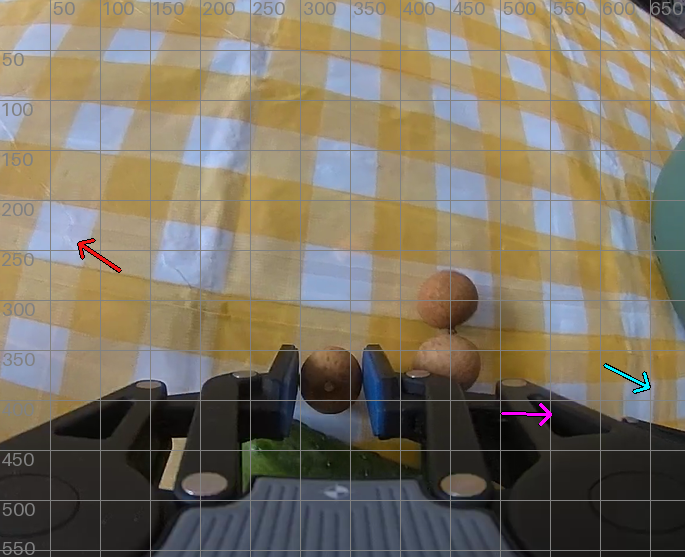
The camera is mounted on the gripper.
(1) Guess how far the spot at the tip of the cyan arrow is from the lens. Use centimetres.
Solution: About 22.0cm
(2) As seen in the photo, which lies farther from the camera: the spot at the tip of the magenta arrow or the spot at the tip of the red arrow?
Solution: The spot at the tip of the red arrow
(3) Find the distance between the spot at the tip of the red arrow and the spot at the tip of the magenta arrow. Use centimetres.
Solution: About 18.4cm
